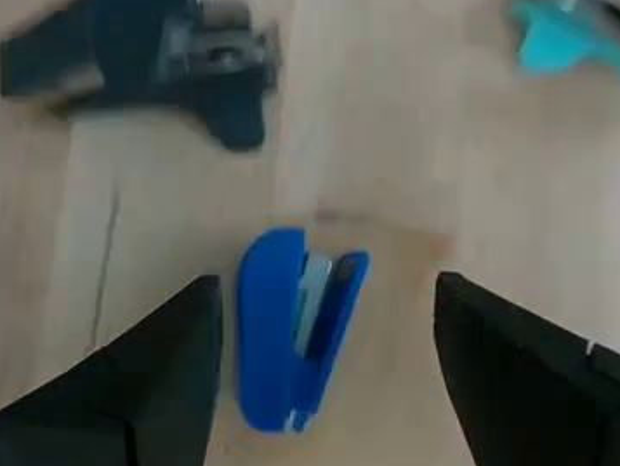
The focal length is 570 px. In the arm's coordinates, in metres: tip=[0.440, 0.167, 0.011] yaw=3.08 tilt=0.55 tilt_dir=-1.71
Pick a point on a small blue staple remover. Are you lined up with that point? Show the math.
Small blue staple remover: at (297, 331)
Spot straight below the gripper: (338, 309)
Offset right in the picture ≈ -0.008 m
Offset up in the picture ≈ -0.004 m
Picture right, in the arm's axes = (cos(yaw), sin(yaw)) = (cos(3.08), sin(3.08)) = (-0.998, 0.062)
Picture up, in the arm's axes = (-sin(yaw), cos(yaw)) = (-0.062, -0.998)
Move = offset right * picture right + offset up * picture up = -0.008 * (-0.998, 0.062) + (-0.004) * (-0.062, -0.998) = (0.008, 0.003) m
New position = tip + move = (0.440, 0.167) + (0.008, 0.003) = (0.448, 0.170) m
Length of the move = sqrt(0.008^2 + 0.003^2) = 0.009 m
Lined up (within 0.02 m)? 0.009 < 0.02, so yes
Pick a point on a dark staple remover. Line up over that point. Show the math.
Dark staple remover: at (153, 28)
Spot straight below the gripper: (338, 309)
Offset right in the picture ≈ -0.033 m
Offset up in the picture ≈ 0.043 m
Picture right, in the arm's axes = (cos(yaw), sin(yaw)) = (cos(3.08), sin(3.08)) = (-0.998, 0.062)
Picture up, in the arm's axes = (-sin(yaw), cos(yaw)) = (-0.062, -0.998)
Move = offset right * picture right + offset up * picture up = -0.033 * (-0.998, 0.062) + 0.043 * (-0.062, -0.998) = (0.030, -0.045) m
New position = tip + move = (0.440, 0.167) + (0.030, -0.045) = (0.470, 0.122) m
Length of the move = sqrt(0.030^2 + (-0.045)^2) = 0.054 m
Lined up before the move (within 0.02 m)? 0.054 >= 0.02, so no
